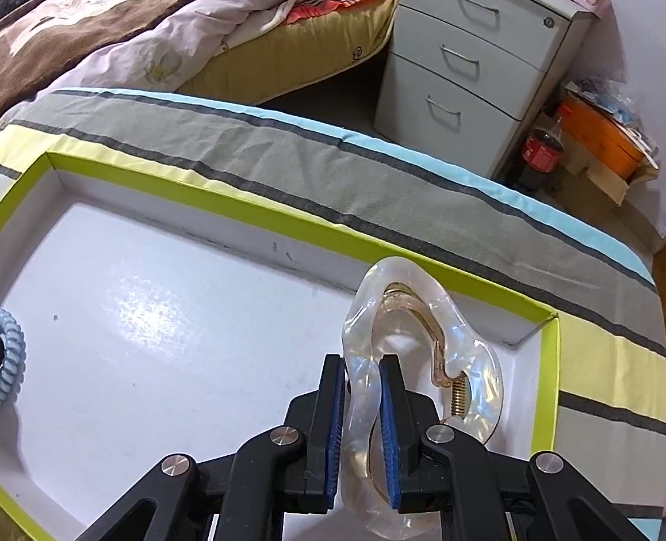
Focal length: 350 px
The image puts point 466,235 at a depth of 7.0 in.
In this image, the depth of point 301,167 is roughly 7.6 in.
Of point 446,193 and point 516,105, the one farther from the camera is point 516,105.
